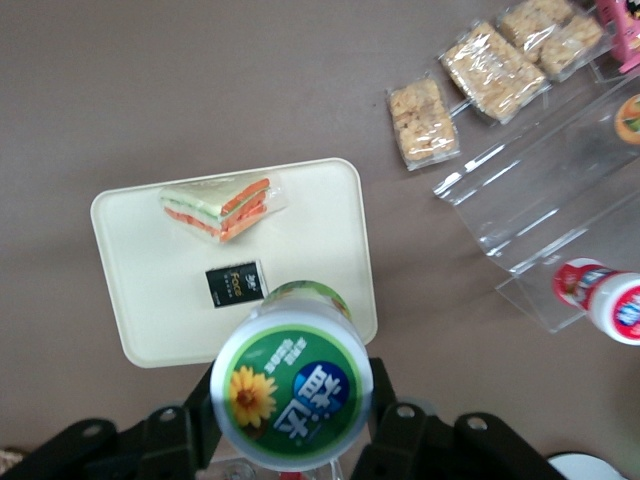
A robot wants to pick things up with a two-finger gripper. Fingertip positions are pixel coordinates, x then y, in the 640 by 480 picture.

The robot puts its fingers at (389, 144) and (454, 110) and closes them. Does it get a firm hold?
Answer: Yes

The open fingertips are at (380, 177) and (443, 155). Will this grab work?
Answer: No

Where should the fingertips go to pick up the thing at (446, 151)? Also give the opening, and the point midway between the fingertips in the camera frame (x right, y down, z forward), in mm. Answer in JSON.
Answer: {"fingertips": [[386, 131], [455, 117]], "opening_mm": 85, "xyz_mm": [119, -144, 476]}

